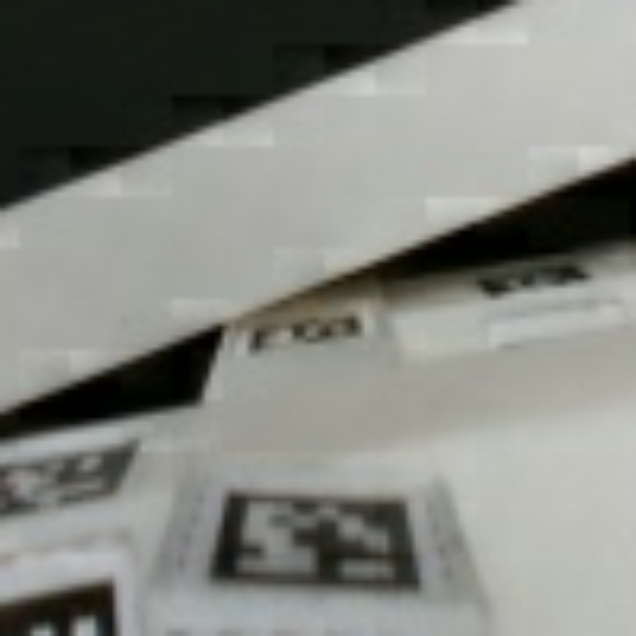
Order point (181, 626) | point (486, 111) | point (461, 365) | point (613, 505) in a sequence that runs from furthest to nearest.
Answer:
point (486, 111) > point (461, 365) > point (613, 505) > point (181, 626)

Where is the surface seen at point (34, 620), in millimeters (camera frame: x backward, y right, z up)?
(-118, -33, -20)

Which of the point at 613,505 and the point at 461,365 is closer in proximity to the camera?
the point at 613,505

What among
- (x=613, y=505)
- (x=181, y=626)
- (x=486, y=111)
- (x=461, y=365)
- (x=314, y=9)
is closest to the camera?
(x=181, y=626)

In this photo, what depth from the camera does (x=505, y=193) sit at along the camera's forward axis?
0.19 m

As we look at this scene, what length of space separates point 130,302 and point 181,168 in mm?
17

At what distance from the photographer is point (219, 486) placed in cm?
11.3

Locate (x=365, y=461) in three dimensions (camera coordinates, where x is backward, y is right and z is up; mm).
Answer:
(-117, 6, -9)

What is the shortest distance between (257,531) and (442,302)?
0.10 meters

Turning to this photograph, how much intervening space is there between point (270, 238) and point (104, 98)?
4.7cm

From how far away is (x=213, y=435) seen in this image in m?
0.14

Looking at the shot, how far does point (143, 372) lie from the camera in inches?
8.09

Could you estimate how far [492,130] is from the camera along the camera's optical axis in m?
0.19

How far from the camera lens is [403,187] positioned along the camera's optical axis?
18.7cm

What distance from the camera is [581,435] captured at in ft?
0.38

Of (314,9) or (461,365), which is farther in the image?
(314,9)

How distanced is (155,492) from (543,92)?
0.10 m

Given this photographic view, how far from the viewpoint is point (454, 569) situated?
0.09m

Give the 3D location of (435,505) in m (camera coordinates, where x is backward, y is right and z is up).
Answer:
(-0.110, 0.013, -0.012)

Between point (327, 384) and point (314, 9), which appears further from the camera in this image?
point (314, 9)

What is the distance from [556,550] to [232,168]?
88mm

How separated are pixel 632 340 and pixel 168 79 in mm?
109

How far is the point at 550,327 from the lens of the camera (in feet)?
0.59
